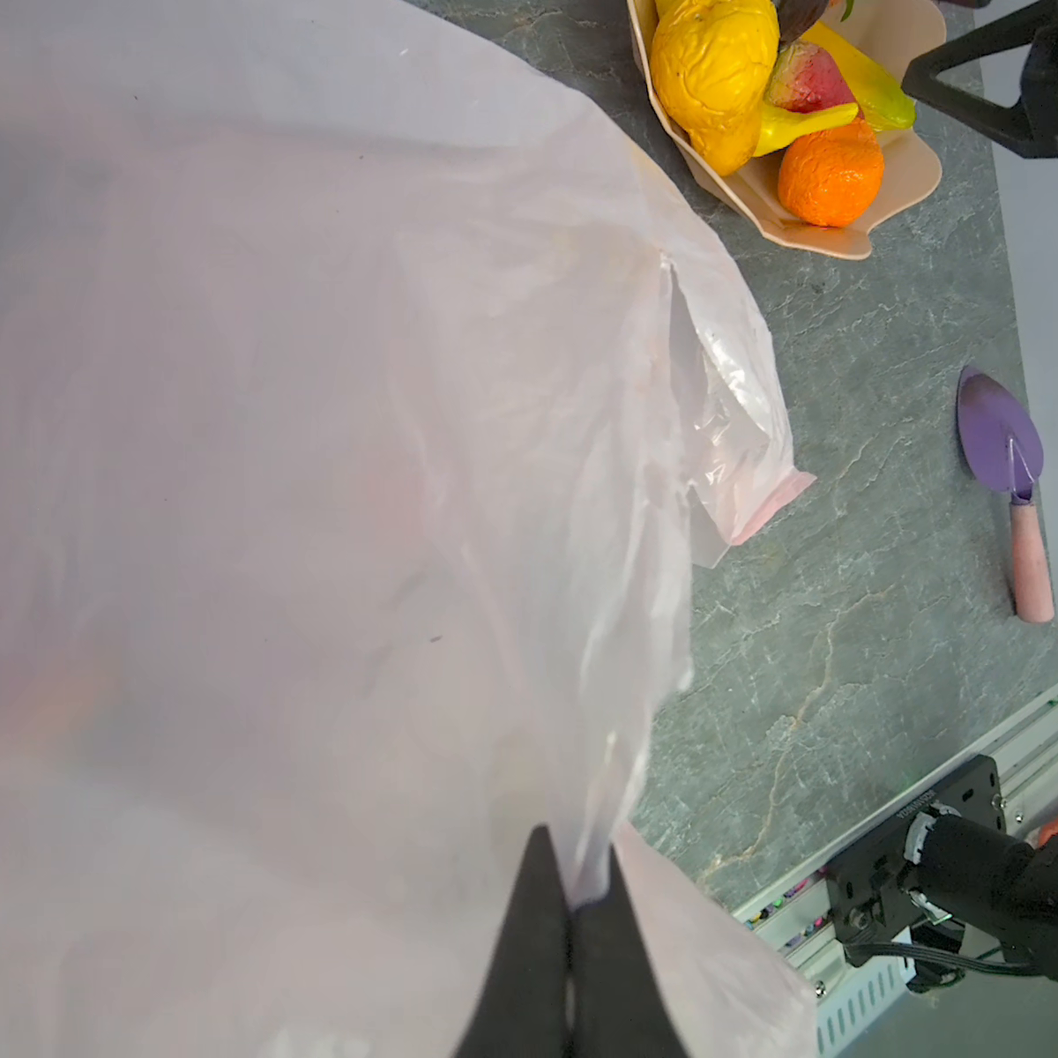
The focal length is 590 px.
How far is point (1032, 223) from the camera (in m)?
0.54
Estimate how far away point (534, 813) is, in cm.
20.7
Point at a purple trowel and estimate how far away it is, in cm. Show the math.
Pixel: (994, 424)
Edges: (976, 369), (1053, 602)
Apparent size = √((1053 − 976)² + (602 − 369)²) = 245 px
Physical size ≈ 20.4 cm
Distance from the camera = focal length × physical size / apparent size = 590 × 20.4 / 245 = 49.1 cm
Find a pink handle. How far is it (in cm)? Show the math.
Pixel: (1035, 607)
Edges: (1024, 504), (1036, 622)
Apparent size = √((1036 − 1024)² + (622 − 504)²) = 119 px
Physical size ≈ 9.9 cm
Distance from the camera = focal length × physical size / apparent size = 590 × 9.9 / 119 = 49.1 cm
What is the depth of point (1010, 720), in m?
0.53
